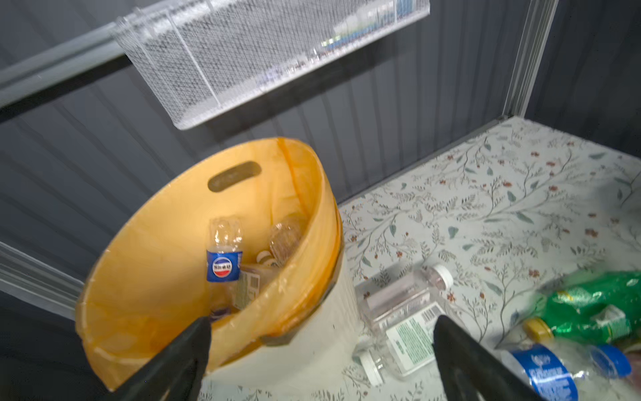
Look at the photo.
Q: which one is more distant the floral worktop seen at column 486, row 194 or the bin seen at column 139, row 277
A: floral worktop
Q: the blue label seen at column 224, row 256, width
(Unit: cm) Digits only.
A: 4.5
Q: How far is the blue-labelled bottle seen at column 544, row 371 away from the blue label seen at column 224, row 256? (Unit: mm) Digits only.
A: 418
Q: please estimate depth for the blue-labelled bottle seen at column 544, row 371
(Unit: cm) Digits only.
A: 25.5
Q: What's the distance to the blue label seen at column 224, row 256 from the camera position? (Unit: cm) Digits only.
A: 33.4
